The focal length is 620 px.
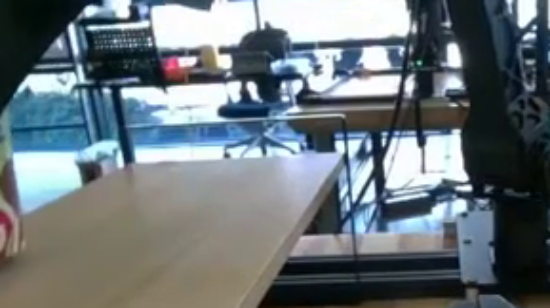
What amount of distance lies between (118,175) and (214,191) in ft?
0.353

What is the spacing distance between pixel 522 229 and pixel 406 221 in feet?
6.652

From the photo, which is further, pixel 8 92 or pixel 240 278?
pixel 8 92

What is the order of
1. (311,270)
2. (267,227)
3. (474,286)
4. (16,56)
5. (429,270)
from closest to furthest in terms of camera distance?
1. (16,56)
2. (267,227)
3. (474,286)
4. (429,270)
5. (311,270)

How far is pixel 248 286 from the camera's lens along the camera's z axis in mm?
287

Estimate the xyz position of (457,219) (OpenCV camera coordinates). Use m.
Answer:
(0.207, 0.074, 0.680)

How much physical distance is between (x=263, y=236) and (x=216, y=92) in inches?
137.39

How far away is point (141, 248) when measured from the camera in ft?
1.173

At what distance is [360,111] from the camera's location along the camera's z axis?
1786 millimetres

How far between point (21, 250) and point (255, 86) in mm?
3287

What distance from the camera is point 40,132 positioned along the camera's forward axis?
13.691 feet

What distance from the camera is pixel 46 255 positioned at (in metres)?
0.363

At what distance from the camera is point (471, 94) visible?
1.652 feet

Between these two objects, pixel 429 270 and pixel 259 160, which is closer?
pixel 259 160

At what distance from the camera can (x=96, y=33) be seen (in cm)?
394.0

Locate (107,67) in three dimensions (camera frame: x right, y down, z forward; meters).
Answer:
(-0.935, -0.488, 3.946)

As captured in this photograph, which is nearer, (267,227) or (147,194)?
(267,227)

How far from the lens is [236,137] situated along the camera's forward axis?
3.781 metres

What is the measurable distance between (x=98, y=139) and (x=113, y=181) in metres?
3.683

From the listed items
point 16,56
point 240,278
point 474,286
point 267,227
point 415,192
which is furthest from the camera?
point 415,192

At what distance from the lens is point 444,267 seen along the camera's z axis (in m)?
0.588

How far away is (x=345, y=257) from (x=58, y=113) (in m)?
3.761

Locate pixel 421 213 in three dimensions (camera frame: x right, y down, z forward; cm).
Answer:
(60.9, 24.8, 251.8)
